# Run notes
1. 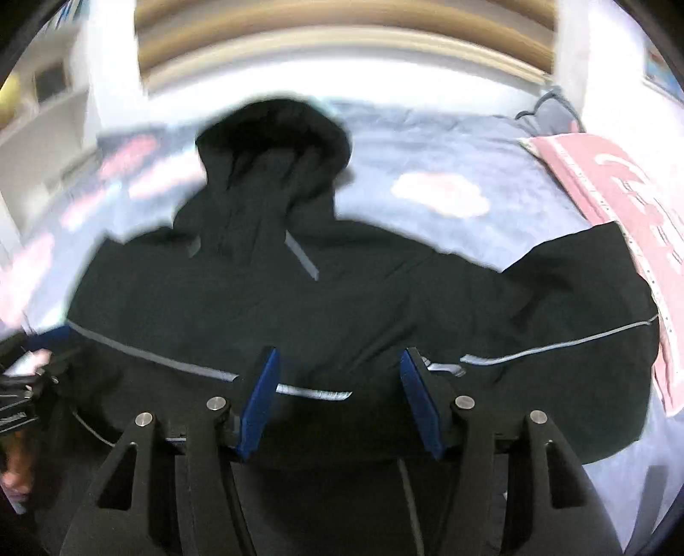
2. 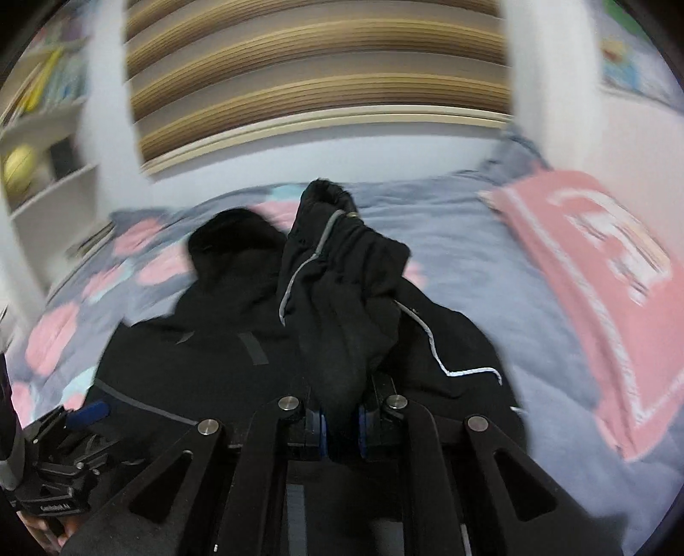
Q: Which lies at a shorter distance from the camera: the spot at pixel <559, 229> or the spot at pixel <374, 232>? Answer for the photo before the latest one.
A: The spot at pixel <374, 232> sits closer.
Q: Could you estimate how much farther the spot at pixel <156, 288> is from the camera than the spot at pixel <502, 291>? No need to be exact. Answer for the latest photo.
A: It's 14 centimeters deeper.
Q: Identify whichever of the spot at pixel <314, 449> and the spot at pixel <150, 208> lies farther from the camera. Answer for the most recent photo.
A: The spot at pixel <150, 208> is deeper.
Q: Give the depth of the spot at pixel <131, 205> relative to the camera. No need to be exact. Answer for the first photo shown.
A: Its depth is about 43 centimeters.
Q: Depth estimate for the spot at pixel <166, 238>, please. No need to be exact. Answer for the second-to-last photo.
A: I'd estimate 29 centimeters.
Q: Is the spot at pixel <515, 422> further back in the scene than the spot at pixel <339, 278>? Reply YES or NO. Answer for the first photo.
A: NO
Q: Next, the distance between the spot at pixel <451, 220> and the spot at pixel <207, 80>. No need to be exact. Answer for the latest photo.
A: It's about 83 centimeters.
